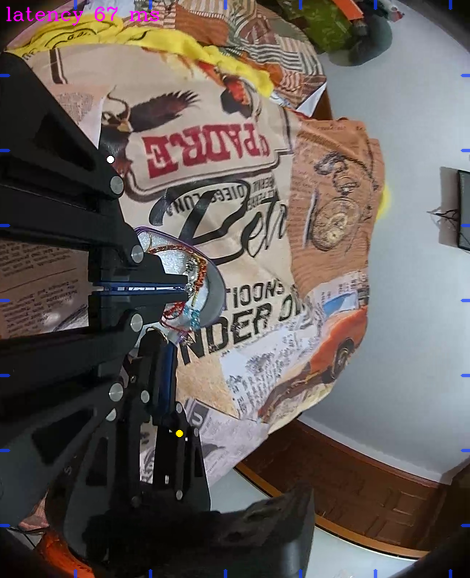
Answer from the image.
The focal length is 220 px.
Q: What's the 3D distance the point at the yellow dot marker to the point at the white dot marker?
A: 19.5 centimeters.
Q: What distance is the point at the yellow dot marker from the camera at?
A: 12.0 centimeters.
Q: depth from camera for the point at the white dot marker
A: 11.9 centimeters.
